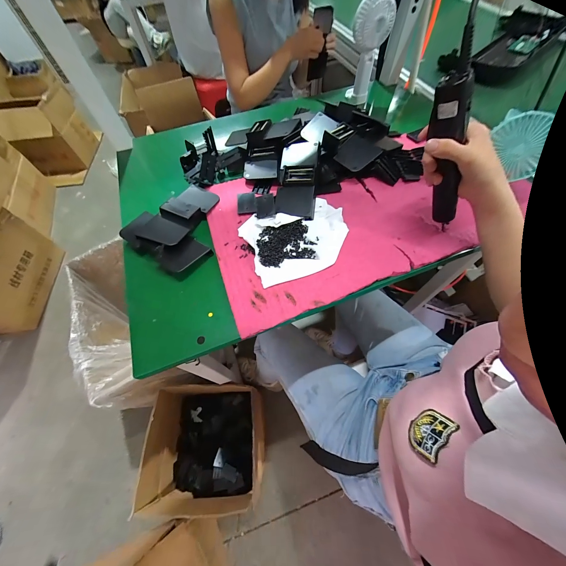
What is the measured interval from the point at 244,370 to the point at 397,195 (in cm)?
85.2

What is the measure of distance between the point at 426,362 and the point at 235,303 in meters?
0.38

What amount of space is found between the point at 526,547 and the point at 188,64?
2.06 metres

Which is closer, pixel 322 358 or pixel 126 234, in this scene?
pixel 126 234

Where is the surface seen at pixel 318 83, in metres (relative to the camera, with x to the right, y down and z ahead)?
(0.108, -0.607, 0.729)

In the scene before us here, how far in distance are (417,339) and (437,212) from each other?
0.999ft

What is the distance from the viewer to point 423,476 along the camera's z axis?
212 mm

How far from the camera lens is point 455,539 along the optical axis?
0.16 meters

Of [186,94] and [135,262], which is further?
[186,94]

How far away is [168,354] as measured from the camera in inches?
13.67

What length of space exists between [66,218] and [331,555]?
219.0cm

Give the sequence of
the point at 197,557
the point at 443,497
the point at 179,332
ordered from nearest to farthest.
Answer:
the point at 443,497, the point at 179,332, the point at 197,557

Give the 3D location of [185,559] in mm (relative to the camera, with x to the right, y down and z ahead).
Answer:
(-241, 680, 590)

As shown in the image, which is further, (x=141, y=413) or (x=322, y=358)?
(x=141, y=413)

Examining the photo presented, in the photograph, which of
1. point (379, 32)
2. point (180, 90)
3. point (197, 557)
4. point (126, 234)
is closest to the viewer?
point (126, 234)

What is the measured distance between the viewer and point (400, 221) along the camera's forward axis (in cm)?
43.4

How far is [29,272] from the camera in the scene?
120.1cm

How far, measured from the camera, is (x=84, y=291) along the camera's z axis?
87.0 cm

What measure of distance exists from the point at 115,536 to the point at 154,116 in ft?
5.12

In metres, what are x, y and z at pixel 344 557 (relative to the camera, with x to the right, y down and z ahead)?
(0.192, 0.865, 0.754)

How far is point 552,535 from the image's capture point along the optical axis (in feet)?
0.39

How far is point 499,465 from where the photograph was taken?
135 millimetres

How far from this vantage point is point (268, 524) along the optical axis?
83.4 centimetres
